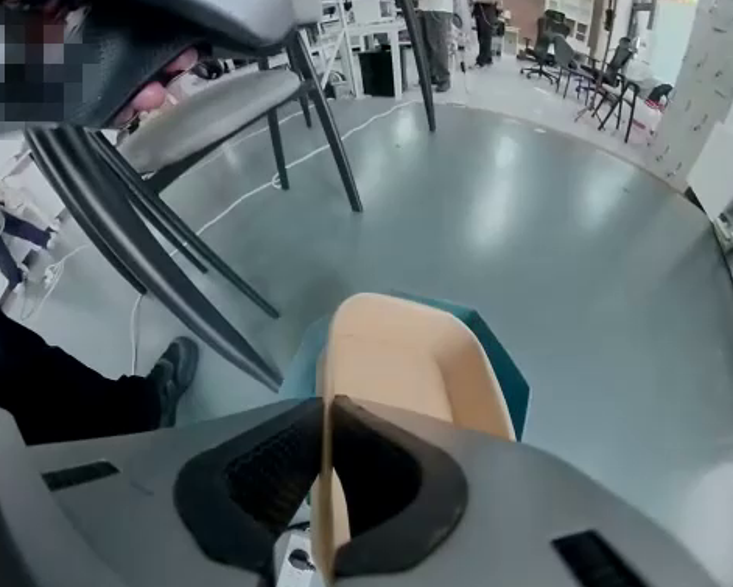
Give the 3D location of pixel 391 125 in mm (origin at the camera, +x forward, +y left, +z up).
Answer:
(1005, -145, 820)

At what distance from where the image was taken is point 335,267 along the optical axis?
0.617 meters

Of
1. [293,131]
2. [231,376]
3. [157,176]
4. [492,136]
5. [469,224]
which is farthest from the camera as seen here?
[293,131]

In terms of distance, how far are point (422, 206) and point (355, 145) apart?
1.610ft

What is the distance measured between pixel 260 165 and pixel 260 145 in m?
0.258

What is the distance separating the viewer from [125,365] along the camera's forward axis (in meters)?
0.493

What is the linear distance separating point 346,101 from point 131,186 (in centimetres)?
152.0

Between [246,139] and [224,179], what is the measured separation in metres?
0.452

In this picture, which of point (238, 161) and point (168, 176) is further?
point (238, 161)

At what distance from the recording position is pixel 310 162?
0.899 m

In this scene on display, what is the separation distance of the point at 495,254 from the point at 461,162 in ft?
1.452

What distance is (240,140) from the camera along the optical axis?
115.0 cm

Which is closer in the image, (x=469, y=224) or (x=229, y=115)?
(x=229, y=115)

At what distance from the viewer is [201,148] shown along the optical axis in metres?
0.274

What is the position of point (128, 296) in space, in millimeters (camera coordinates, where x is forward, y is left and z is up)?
(622, 892, -24)

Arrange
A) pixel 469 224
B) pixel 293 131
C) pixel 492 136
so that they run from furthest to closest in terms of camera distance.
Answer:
pixel 293 131, pixel 492 136, pixel 469 224

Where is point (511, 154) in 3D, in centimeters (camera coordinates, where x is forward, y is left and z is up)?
(82.5, -61.6, 55.7)

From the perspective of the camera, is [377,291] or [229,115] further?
[377,291]

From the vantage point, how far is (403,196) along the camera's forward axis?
2.392ft

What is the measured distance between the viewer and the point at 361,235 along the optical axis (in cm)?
66.3

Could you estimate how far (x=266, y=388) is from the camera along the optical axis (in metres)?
0.482

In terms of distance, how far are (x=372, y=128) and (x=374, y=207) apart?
0.605 metres

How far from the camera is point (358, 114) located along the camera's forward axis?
111.2cm
